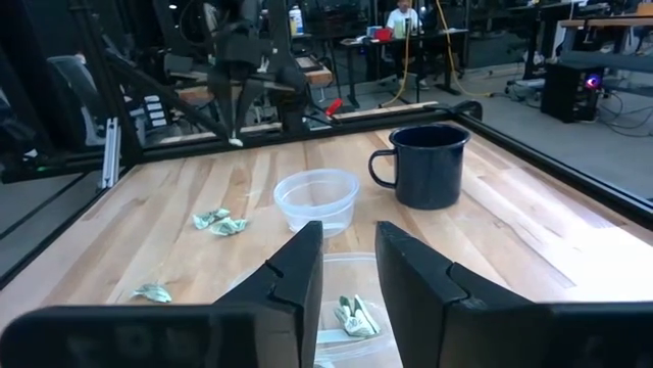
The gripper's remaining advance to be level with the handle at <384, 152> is 347 millimetres.
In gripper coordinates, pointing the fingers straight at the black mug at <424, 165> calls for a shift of 112 millimetres to the right and 66 millimetres down.
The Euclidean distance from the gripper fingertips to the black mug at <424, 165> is 323 millimetres.
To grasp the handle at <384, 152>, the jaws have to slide right.
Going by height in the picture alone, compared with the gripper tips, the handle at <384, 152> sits higher.
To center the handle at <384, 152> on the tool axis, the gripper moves 70 millimetres to the right and 64 millimetres down.
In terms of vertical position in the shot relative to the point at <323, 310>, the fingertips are further up.
